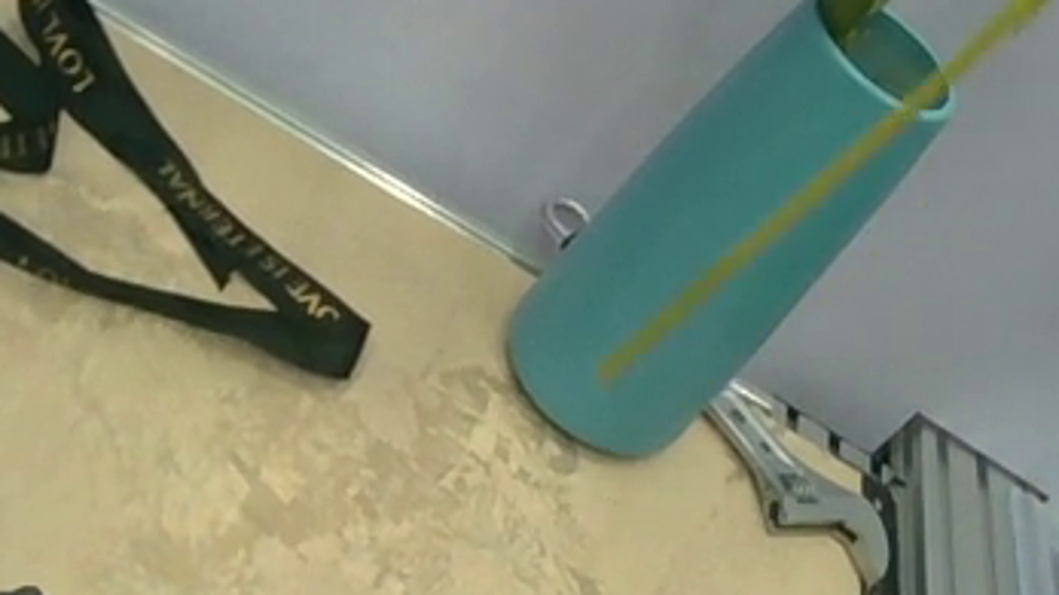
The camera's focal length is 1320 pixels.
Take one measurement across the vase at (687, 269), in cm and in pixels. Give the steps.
True span ≈ 22.3 cm
Endpoints: (552, 424), (902, 25)
Span in pixels = √((902 − 552)² + (424 − 25)²) = 531 px
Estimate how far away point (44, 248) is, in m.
0.51
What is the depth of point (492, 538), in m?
0.55
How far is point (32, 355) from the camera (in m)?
0.49
